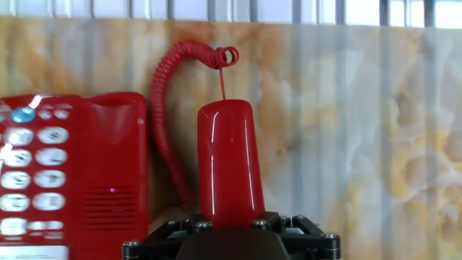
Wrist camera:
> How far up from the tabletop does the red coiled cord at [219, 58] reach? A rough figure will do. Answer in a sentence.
Its top is 35 mm up.
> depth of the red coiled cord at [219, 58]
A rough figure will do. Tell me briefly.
About 271 mm.
